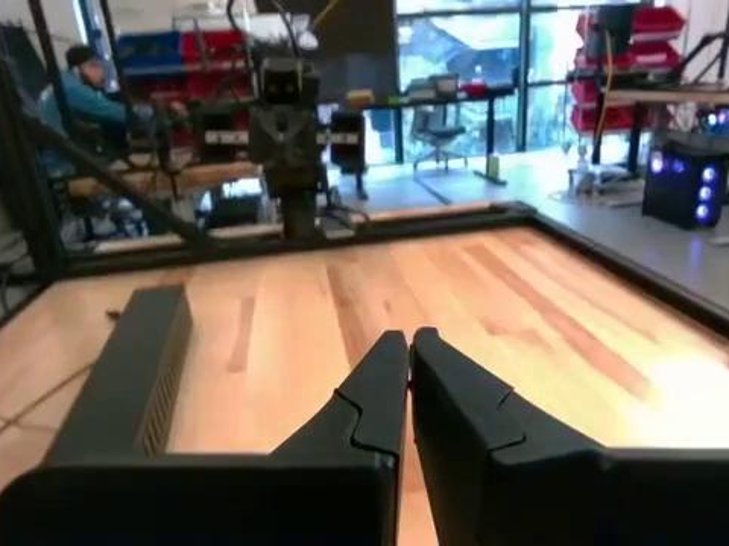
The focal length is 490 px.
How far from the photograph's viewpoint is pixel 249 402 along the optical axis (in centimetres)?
36.3

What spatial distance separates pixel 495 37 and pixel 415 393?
310.6cm

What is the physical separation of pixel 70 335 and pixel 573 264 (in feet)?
1.880

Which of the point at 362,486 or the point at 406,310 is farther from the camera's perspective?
the point at 406,310

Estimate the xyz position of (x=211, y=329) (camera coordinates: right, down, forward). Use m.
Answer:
(-0.152, 0.057, 0.495)

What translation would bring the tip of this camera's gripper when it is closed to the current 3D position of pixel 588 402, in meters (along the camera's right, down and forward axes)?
(0.141, 0.070, 0.224)

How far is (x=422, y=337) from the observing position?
97 millimetres

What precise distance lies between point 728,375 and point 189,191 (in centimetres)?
108.6

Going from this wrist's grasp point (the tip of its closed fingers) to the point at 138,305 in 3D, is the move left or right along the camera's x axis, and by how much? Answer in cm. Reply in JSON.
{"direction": "left", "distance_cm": 21.3}

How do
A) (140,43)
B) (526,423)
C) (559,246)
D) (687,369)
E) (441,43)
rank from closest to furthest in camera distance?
(526,423) < (687,369) < (559,246) < (140,43) < (441,43)

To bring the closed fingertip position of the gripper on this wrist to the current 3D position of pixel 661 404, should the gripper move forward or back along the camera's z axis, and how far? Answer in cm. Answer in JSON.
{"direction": "forward", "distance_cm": 21.3}

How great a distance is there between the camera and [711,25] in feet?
6.854

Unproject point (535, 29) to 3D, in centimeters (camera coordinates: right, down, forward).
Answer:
(93.4, -133.3, 265.4)

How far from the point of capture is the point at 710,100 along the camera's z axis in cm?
148.4

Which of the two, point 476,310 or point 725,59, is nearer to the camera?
point 476,310

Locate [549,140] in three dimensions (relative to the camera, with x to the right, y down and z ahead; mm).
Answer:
(1044, -751, 2752)

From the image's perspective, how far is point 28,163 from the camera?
57.0 cm

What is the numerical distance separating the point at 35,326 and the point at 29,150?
0.664 feet

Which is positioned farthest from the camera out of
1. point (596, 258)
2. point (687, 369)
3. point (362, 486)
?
point (596, 258)

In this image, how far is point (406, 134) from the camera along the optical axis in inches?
108.10

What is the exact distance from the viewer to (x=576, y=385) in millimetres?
351

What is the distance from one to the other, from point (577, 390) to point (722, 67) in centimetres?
207.2

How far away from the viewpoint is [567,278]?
56.0 centimetres

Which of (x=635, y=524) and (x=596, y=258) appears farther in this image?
(x=596, y=258)

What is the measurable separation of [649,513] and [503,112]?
117.71 inches

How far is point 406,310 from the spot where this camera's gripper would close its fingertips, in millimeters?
401

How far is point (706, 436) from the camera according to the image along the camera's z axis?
288 millimetres
